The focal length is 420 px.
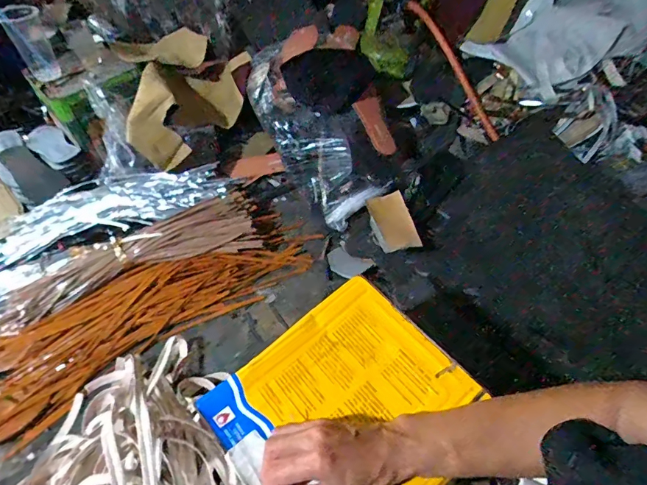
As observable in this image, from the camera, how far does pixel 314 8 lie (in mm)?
1111

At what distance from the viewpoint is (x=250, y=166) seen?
1.15m

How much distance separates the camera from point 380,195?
3.025 ft

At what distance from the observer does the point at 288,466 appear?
378 millimetres

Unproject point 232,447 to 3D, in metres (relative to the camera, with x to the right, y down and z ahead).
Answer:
(-0.094, 0.213, 0.434)

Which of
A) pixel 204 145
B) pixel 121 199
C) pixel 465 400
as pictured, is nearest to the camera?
pixel 465 400

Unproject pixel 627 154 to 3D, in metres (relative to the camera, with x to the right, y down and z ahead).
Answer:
(0.697, -0.201, 0.954)

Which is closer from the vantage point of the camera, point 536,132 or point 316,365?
point 316,365

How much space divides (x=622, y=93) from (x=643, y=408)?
1.10 metres

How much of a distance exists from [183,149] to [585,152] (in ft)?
3.08

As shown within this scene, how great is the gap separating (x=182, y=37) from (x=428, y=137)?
2.449ft

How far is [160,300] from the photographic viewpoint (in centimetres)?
84.2

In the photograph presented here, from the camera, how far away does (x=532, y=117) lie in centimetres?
107.6

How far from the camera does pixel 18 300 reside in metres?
0.83

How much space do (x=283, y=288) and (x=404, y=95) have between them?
641 mm

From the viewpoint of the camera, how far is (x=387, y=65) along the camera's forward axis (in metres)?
1.16

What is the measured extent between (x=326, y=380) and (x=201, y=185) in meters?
0.62

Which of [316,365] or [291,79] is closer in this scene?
[316,365]

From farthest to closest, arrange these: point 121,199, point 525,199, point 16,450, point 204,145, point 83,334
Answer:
1. point 525,199
2. point 204,145
3. point 121,199
4. point 83,334
5. point 16,450

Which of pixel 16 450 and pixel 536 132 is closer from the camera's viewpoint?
pixel 16 450

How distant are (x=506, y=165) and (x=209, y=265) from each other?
788mm

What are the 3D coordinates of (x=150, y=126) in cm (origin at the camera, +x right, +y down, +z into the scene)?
(-38.2, -25.5, 91.8)

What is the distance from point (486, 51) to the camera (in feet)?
3.64
